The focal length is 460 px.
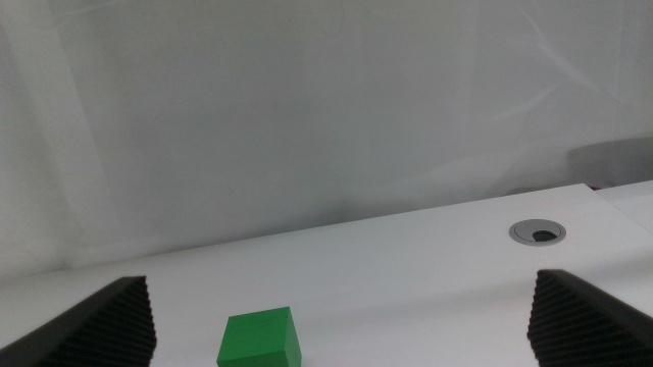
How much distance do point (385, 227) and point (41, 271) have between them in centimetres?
46.3

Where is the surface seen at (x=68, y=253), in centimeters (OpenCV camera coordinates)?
(-33.2, 8.9, 61.4)

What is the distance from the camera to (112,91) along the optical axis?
53.7cm

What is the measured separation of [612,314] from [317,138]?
499 millimetres

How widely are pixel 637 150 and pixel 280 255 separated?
0.51 meters

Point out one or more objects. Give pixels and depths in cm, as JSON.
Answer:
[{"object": "round grey grommet", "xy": [539, 233], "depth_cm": 49.5}]

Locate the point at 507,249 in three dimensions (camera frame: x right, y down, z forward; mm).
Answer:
(194, 65, 477)

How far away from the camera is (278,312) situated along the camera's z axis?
1.169 feet

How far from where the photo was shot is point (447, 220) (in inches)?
22.03

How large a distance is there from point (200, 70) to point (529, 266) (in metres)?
0.41

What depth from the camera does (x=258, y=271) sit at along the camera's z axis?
530 millimetres

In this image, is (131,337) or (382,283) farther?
(382,283)

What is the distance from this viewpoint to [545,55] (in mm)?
572

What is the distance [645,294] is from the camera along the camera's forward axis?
380 mm

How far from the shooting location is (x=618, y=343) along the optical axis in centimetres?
8.6

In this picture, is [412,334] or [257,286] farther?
[257,286]

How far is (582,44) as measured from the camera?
0.57 meters

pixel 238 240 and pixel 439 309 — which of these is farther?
pixel 238 240
